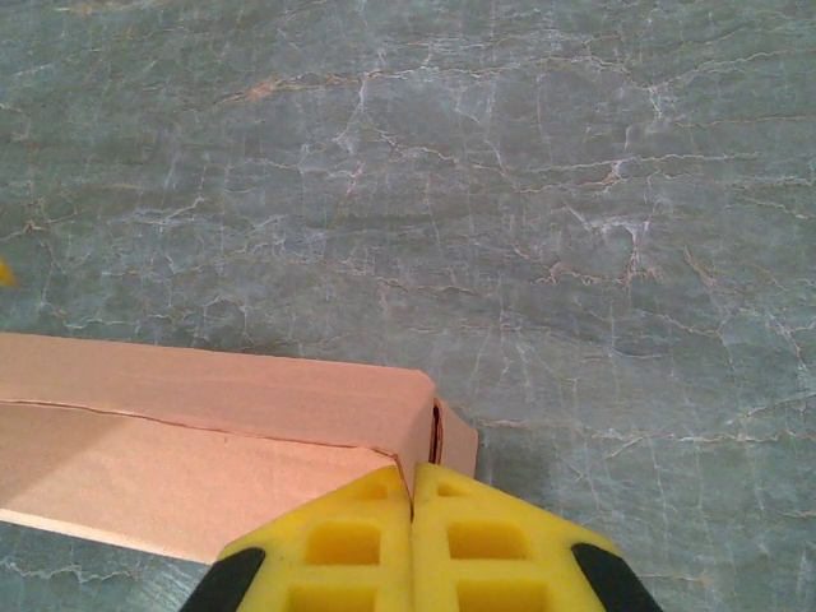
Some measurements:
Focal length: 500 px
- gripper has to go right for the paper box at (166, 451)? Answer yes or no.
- no
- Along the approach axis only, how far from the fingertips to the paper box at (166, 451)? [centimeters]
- Roughly 1.7cm ahead of the tips.
